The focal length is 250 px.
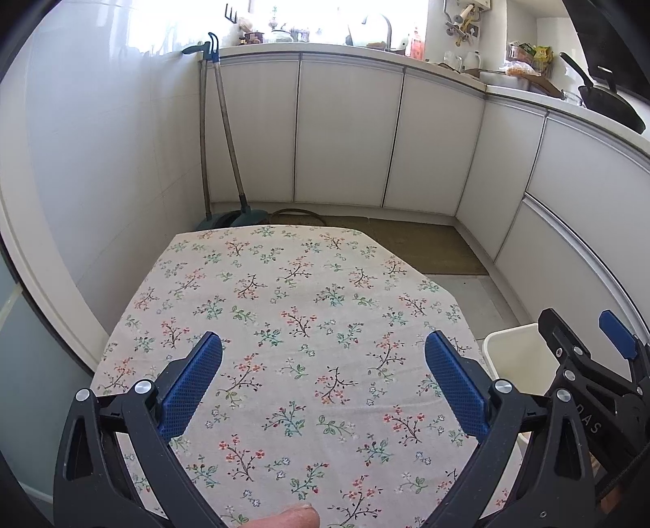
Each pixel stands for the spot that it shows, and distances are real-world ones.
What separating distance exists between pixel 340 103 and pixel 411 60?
1.145ft

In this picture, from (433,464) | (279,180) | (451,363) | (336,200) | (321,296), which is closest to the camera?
(451,363)

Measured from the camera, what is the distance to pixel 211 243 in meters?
0.495

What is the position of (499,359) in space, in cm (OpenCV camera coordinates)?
(36.6, 19.8, 40.5)

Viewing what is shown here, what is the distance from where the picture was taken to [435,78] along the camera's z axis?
0.726 meters

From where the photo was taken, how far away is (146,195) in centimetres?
56.1

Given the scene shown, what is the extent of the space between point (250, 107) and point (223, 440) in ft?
3.325

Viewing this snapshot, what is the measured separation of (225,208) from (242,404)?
0.994 metres

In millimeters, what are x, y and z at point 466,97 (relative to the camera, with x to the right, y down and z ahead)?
(609, -719, 761)

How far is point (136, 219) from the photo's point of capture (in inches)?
20.85

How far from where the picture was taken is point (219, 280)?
1.362ft

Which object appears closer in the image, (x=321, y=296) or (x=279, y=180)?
(x=321, y=296)

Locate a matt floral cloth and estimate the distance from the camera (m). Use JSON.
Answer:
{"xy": [284, 325], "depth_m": 0.366}

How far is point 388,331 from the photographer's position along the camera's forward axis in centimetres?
36.7

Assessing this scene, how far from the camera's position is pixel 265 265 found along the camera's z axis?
1.487ft

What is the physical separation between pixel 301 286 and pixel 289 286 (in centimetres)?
2.1

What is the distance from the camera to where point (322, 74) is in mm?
737

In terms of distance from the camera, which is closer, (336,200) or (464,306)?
(464,306)
